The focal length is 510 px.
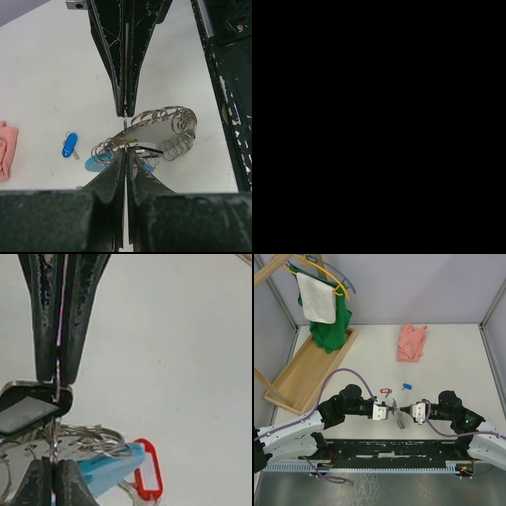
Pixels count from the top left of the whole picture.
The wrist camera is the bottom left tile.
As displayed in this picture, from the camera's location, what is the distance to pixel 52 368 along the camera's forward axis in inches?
5.87

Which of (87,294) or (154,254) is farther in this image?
(154,254)

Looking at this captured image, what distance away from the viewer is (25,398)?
146 mm

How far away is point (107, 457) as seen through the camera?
17.5 cm

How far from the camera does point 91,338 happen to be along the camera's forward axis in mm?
406

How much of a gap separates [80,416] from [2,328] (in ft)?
0.283

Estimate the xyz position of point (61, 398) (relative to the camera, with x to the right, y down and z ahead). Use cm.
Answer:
(-1.9, 0.5, 15.0)

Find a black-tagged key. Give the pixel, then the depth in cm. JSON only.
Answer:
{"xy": [14, 413], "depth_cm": 14.9}

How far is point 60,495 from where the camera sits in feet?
0.368

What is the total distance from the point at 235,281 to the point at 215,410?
0.540ft

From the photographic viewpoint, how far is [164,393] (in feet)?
1.401

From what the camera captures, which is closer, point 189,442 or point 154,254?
point 189,442

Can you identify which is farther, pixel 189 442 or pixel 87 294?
pixel 189 442

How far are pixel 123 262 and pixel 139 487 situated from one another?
0.207m

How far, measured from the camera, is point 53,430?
156 millimetres

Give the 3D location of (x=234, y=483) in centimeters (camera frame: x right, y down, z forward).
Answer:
(9.0, 8.7, 43.2)

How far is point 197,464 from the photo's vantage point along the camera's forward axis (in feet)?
1.366

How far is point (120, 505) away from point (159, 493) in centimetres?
3.4
